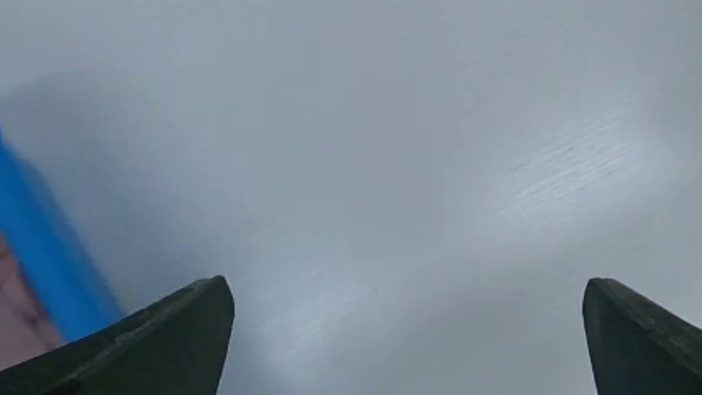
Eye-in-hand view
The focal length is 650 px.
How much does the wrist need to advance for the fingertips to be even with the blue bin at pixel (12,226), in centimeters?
8 cm
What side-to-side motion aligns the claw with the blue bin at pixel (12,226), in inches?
Left 6 in
